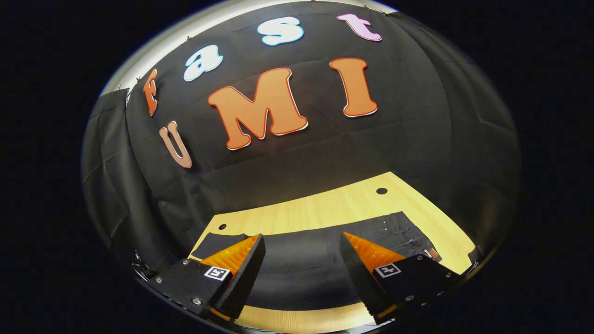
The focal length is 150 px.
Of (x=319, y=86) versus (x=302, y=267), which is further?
(x=319, y=86)

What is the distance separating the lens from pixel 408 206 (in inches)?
18.66

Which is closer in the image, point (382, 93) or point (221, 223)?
point (382, 93)

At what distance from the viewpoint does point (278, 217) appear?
694 mm

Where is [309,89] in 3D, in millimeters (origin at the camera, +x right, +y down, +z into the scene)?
(48, -370, 516)

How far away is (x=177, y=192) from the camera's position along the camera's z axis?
759 mm

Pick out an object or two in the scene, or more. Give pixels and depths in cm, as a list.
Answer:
- jeans (306, 264): 37.4 cm

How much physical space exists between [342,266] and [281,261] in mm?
201

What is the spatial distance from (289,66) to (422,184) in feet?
3.322

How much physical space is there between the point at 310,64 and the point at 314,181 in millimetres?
626

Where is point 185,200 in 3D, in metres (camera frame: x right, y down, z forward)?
(-0.770, 0.233, 0.792)

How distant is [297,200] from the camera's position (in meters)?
0.802

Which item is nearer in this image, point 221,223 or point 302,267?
point 302,267

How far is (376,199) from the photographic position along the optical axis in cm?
60.3

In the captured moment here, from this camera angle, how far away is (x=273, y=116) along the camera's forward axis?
0.557m

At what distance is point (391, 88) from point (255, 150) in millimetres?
752

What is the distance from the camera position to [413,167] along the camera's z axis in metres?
0.687

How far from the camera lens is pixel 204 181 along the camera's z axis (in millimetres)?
741
